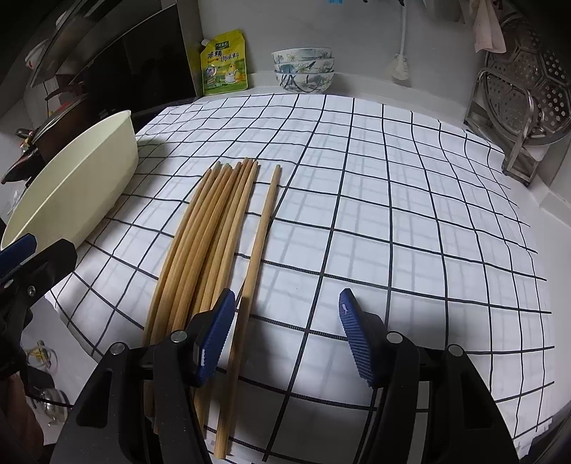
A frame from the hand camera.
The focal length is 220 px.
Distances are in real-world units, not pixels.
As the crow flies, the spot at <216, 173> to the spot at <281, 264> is 12.9 cm.
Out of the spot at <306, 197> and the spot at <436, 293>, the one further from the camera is the spot at <306, 197>.
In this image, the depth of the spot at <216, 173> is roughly 21.3 cm.
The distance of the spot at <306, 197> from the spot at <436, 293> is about 13.2 cm.
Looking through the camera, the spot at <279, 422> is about 8.9 cm away.
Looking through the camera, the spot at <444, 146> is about 24.2 cm away.
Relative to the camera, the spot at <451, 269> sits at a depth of 13.5 cm.
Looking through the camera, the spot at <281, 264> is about 15.0 cm away.
